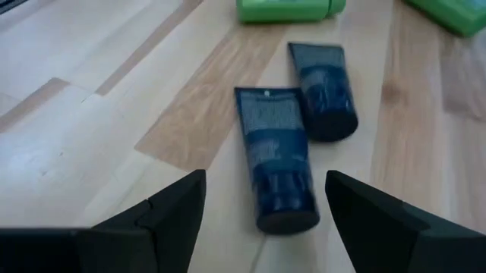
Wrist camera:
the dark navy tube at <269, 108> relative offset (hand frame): right 0.5 cm, up 1.9 cm and forward 5.3 cm
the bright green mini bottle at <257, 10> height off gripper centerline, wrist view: up 8.5 cm
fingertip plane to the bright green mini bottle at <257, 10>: 14.1 cm
